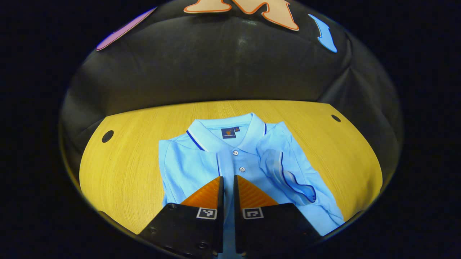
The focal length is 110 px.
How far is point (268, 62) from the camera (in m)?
0.251
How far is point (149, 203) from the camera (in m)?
0.103
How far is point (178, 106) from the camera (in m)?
0.310
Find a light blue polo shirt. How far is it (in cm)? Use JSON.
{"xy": [228, 146], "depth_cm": 20.2}
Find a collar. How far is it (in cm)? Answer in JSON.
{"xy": [209, 142], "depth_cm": 20.8}
